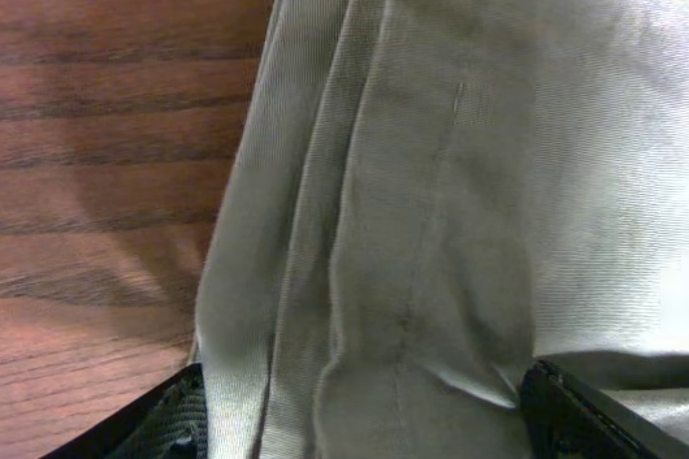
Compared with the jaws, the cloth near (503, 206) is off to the right.
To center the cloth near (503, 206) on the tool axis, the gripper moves 30 mm to the right and 36 mm up.
